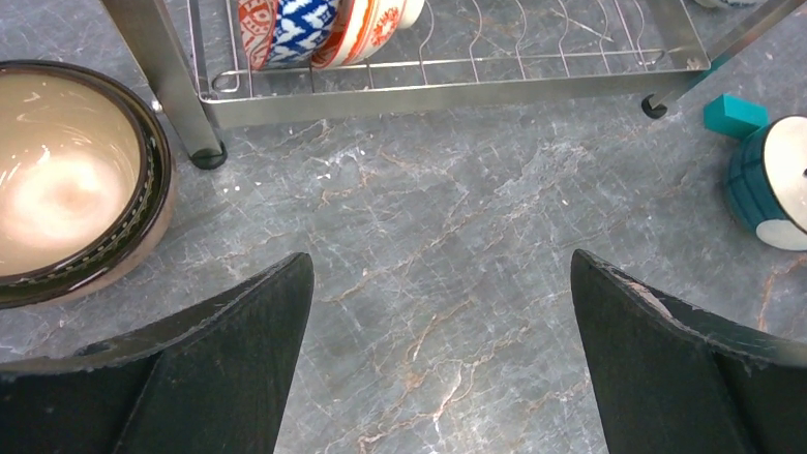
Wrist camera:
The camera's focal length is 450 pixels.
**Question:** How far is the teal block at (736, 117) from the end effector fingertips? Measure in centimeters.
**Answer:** 38.8 centimeters in a straight line.

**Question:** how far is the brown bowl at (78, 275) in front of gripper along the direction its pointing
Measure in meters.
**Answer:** Around 0.028 meters to go.

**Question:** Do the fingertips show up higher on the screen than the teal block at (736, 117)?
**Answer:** No.

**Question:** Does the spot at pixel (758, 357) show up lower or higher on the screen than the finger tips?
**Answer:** The spot at pixel (758, 357) is lower in the photo.

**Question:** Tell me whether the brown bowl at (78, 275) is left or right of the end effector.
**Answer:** My answer: left.

